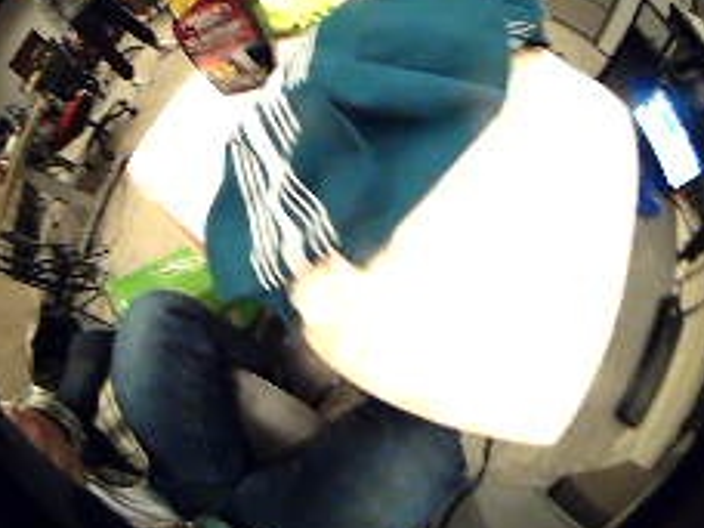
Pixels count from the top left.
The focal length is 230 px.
camera-to-pixel 310,328 distance - 18cm
viewer distance to pixel 433,282 - 17cm
measured depth of pixel 532,273 - 16cm
camera range to pixel 440,402 - 16cm
pixel 430,393 depth (from camera) - 17cm
pixel 325,344 observed depth - 18cm
depth of pixel 331,344 - 18cm
